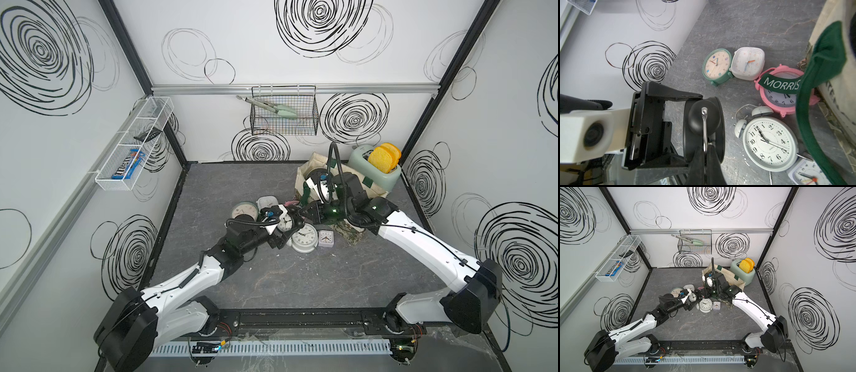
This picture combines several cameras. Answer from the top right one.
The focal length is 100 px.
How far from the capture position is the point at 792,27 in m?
0.313

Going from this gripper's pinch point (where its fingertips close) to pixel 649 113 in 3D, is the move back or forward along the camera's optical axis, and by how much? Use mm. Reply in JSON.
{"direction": "forward", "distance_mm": 53}

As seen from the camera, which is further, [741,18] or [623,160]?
[741,18]

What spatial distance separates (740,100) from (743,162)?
0.551 ft

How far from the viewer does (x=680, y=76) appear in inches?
21.35

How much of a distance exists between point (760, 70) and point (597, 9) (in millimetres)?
637

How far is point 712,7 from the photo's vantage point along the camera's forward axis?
22.03 inches

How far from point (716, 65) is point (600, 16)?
1.660ft

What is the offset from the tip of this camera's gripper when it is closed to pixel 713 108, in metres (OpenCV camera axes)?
(0.008, -0.035, 0.009)

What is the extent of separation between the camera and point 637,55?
0.556 metres

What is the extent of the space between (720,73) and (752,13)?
0.872ft

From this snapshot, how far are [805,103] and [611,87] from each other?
2.479 feet

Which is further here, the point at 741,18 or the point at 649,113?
the point at 741,18

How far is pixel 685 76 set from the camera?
0.521 meters

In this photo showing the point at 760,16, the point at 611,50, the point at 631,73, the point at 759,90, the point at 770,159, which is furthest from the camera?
the point at 631,73

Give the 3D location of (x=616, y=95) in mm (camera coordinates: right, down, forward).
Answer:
(-494, 21, 576)

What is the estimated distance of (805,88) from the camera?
0.465ft

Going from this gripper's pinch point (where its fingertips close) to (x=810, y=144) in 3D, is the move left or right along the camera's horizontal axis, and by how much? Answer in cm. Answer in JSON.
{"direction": "right", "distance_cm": 17.1}

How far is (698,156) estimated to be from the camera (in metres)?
0.079

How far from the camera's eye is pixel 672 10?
56.5cm

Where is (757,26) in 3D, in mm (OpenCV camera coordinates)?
(193, -224, 379)

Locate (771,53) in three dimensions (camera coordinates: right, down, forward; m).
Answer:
(0.209, -0.112, 0.326)

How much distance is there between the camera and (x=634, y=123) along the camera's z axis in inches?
5.54

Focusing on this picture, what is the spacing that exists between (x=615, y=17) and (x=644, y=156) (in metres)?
0.575

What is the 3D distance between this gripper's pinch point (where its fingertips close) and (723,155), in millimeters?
31

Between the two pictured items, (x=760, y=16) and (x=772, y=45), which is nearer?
(x=772, y=45)

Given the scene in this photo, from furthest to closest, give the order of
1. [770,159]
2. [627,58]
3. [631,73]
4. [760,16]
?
1. [631,73]
2. [627,58]
3. [760,16]
4. [770,159]
